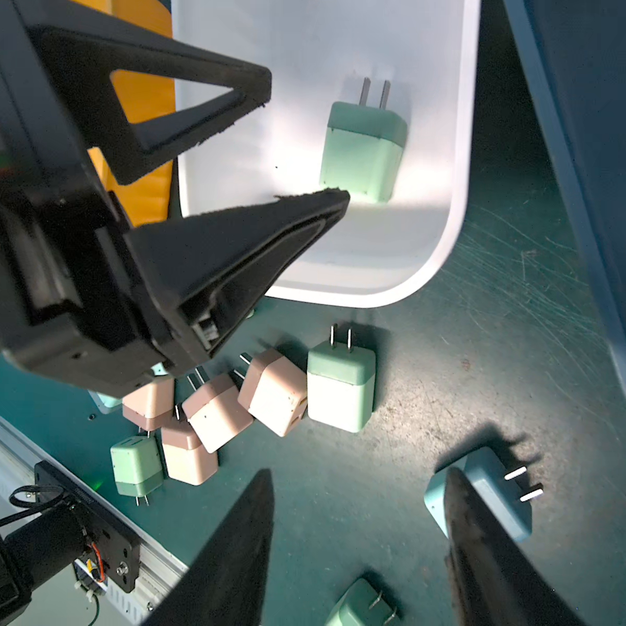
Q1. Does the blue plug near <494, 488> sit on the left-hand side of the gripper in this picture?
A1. no

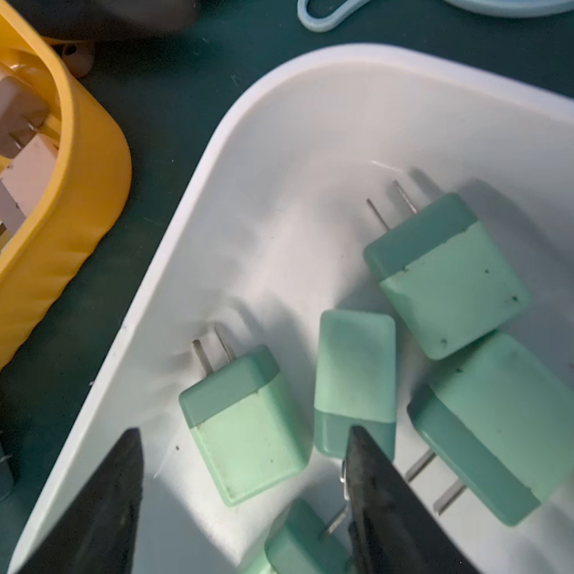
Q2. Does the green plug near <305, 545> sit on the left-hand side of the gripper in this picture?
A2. no

